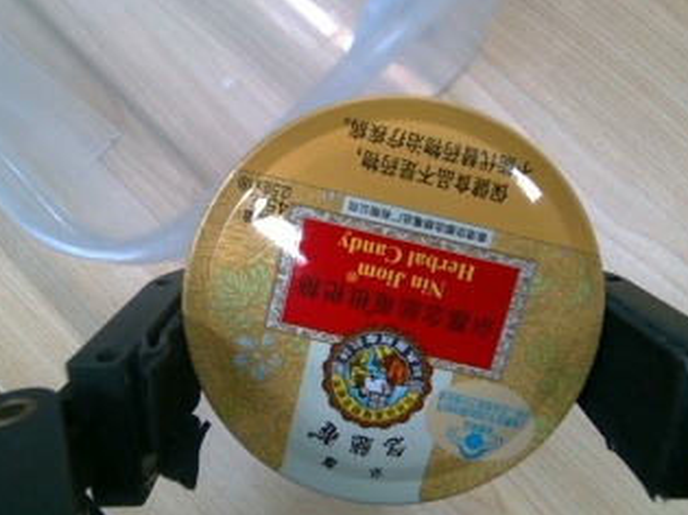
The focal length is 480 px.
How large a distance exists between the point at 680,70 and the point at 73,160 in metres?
0.28

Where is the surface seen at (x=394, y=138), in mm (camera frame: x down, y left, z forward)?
(-18, -7, 70)

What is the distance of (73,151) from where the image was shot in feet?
0.72

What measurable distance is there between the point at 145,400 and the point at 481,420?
5.1 cm

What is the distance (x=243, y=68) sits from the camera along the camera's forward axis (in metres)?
0.22

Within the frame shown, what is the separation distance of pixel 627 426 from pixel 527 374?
18mm

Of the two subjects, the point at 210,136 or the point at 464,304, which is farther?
the point at 210,136

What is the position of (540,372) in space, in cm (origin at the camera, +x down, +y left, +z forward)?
(1.8, -3.1, 7.5)

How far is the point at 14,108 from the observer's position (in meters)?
0.22

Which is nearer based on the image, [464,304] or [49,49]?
[464,304]

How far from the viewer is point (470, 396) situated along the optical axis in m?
0.07

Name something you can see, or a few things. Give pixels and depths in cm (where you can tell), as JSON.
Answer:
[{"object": "round gold candy tin", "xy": [394, 295], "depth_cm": 7.3}, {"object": "clear plastic box", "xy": [44, 136]}, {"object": "wooden counter", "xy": [667, 127], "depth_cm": 21.0}]

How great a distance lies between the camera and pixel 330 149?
7.1 centimetres

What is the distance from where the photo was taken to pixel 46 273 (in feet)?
0.69

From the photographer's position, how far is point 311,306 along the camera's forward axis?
0.07 m

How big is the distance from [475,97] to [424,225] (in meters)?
0.17

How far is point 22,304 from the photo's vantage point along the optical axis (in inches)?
8.26
